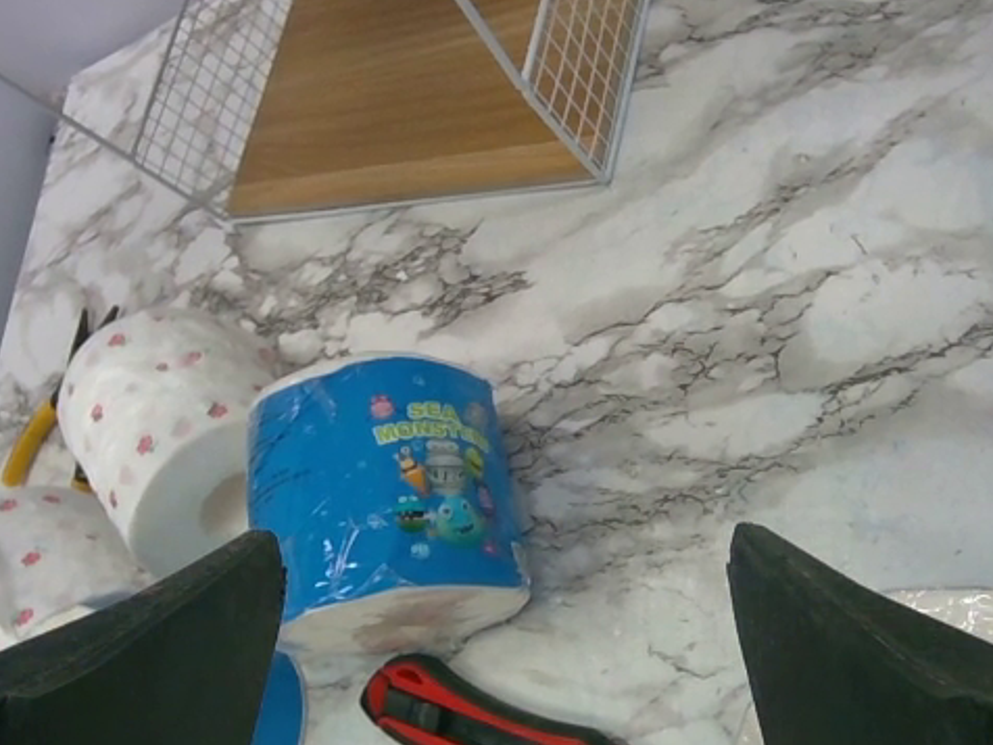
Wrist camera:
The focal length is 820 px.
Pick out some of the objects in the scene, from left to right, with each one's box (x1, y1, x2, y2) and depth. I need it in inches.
1. yellow black pliers: [2, 307, 121, 492]; 24.5 in
2. white toilet paper roll: [58, 309, 275, 578]; 15.6 in
3. blue wrapped paper roll: [248, 355, 528, 653]; 12.2 in

